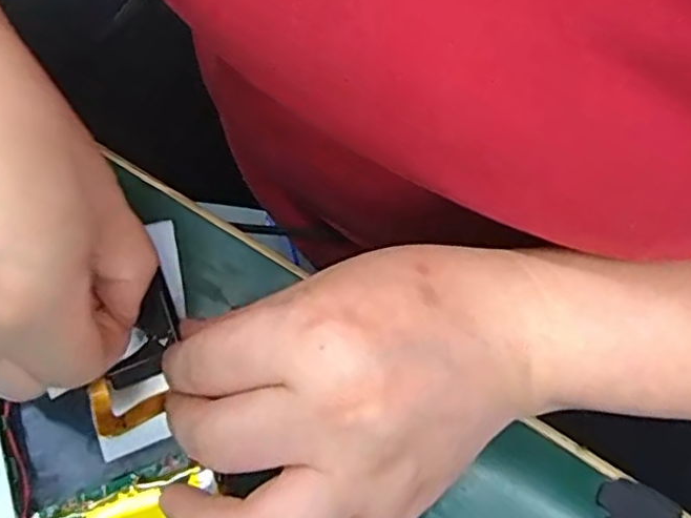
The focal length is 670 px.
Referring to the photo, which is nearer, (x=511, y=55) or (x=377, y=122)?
(x=511, y=55)

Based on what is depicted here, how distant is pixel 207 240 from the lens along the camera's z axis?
10.83 inches

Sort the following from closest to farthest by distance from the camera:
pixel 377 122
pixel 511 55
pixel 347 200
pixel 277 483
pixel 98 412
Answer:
pixel 511 55
pixel 277 483
pixel 377 122
pixel 98 412
pixel 347 200

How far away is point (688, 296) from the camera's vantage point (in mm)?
228

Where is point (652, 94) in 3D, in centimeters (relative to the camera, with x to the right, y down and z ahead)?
(7.5, -4.1, 16.6)

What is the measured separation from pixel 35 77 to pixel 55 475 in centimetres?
14.2

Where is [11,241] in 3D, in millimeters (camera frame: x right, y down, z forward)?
(-92, -5, 178)

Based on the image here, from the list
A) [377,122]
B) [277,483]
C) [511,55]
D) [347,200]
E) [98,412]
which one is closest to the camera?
[511,55]

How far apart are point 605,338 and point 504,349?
3.4 centimetres

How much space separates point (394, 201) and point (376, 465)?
0.12m

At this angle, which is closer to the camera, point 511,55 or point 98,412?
point 511,55

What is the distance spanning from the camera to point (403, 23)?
0.19m

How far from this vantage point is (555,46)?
0.17 metres

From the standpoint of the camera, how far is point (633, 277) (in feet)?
0.75

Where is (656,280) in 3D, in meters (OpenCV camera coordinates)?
(0.101, 0.006, 0.227)

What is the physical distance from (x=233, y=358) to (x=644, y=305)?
0.13 m

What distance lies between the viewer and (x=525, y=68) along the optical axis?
0.581 feet

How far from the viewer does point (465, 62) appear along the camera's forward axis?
0.606 feet

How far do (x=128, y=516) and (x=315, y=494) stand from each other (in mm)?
74

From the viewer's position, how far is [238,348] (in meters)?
0.20

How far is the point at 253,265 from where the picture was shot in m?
0.27

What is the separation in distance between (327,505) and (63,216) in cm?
11.0

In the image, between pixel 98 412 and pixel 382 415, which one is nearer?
pixel 382 415
